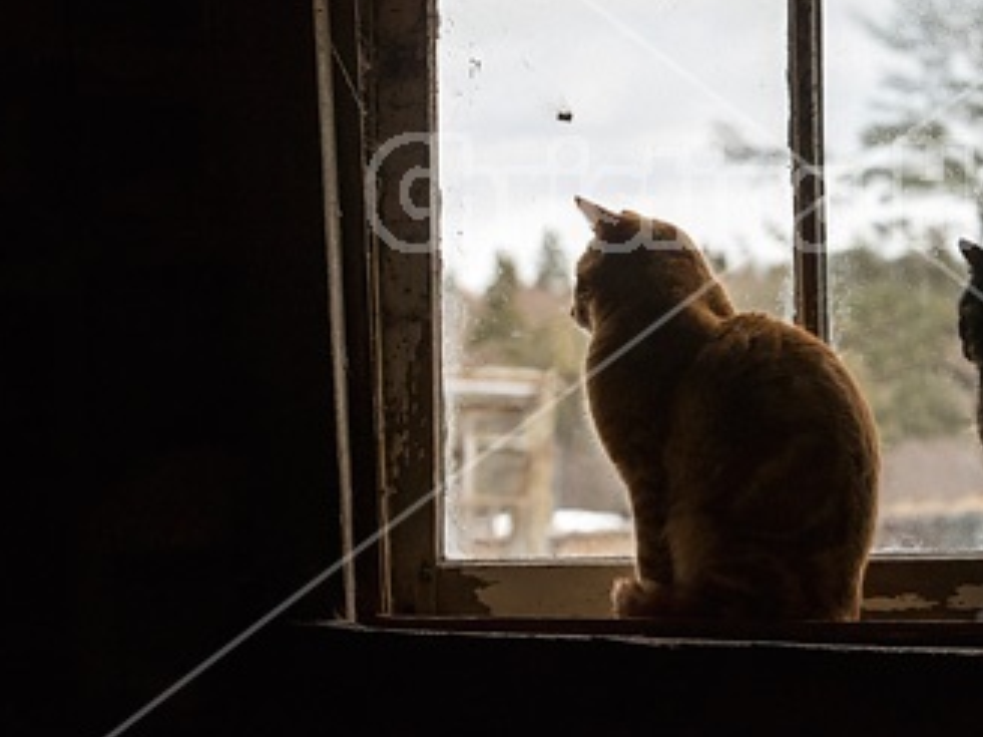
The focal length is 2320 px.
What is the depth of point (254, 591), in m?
1.789
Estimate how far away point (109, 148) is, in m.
1.811
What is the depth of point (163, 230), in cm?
181.1
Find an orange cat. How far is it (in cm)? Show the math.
Pixel: (722, 437)
Opposite edges: (584, 200), (813, 618)
Span in the image = sqrt((813 - 584)**2 + (618 - 200)**2) = 477 px
Actual span ~ 39.7 cm
Depth = focal length * actual span / span in the image = 2320 * 39.7 / 477 = 193.1 cm
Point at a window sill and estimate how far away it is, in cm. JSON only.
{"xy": [837, 636], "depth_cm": 179.4}
